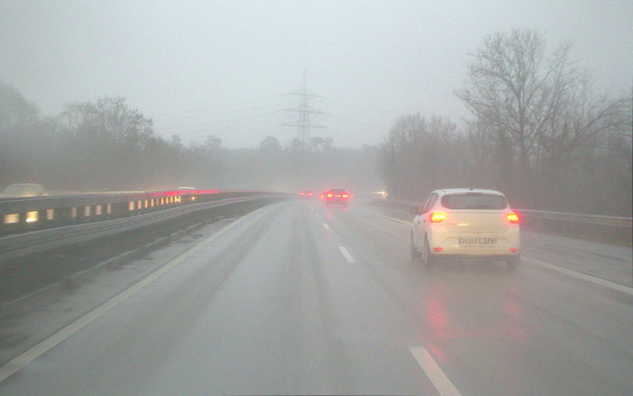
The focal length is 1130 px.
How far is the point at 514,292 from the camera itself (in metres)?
19.3

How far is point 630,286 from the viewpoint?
57.3ft

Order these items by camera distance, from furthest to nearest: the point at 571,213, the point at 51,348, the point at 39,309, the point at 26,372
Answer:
1. the point at 571,213
2. the point at 39,309
3. the point at 51,348
4. the point at 26,372

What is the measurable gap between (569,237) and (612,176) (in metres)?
31.4

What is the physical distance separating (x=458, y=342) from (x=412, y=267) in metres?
1.52

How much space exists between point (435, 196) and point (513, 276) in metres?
1.93

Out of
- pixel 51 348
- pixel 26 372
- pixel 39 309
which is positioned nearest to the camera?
pixel 26 372

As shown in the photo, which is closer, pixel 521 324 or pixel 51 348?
pixel 51 348

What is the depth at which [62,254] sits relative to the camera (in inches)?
752

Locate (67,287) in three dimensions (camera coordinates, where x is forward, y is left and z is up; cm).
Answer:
(1565, 342, -129)

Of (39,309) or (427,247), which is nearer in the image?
(39,309)

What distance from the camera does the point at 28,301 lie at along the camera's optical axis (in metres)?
13.0

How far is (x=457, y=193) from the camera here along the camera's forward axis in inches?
781

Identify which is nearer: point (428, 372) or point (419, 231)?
point (428, 372)

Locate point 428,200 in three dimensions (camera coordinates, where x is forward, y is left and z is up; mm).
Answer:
(19629, -1977, -117)

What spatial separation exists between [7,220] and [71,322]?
3.79m

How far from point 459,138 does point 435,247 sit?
193 cm

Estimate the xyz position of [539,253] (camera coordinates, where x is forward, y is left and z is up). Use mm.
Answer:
(19419, -3862, -1015)

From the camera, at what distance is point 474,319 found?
19234 millimetres

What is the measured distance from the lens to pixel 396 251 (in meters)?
19.6

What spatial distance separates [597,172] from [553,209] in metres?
31.1

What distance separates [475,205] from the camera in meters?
19.5

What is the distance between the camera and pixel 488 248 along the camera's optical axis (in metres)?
19.3
